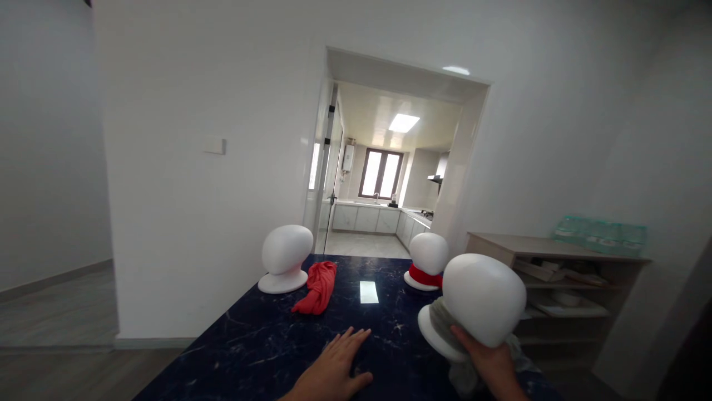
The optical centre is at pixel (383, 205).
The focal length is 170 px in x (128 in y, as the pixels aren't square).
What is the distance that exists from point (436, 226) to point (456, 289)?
84.2cm

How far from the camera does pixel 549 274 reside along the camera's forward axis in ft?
3.242

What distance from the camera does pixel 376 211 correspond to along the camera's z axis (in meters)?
4.066

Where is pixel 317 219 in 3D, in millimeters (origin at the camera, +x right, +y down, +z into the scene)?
(-456, 125, 1217)

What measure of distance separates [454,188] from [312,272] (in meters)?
0.951

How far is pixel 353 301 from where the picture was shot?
61.8cm

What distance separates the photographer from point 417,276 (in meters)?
0.738

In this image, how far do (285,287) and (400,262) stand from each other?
1.965ft

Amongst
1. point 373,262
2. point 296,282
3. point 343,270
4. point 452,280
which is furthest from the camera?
point 373,262

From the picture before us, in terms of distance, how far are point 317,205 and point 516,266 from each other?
4.442ft

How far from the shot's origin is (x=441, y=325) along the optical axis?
0.415 metres

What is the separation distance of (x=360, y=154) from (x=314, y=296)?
11.701 feet

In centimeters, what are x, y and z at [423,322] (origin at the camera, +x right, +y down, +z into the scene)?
(10.7, 40.0, 45.5)

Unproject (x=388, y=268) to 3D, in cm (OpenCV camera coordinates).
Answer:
(3.2, 42.4, 90.0)

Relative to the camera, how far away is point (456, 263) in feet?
1.451

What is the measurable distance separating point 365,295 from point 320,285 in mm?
2970

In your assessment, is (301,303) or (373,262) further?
(373,262)

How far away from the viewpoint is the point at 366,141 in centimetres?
339.0

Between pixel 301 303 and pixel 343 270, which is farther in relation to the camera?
pixel 343 270

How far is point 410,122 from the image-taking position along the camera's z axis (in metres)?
2.066

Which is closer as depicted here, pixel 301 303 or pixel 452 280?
pixel 452 280

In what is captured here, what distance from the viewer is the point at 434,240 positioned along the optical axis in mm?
735

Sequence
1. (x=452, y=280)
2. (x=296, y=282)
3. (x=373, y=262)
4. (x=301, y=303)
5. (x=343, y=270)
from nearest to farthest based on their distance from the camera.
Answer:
1. (x=452, y=280)
2. (x=301, y=303)
3. (x=296, y=282)
4. (x=343, y=270)
5. (x=373, y=262)
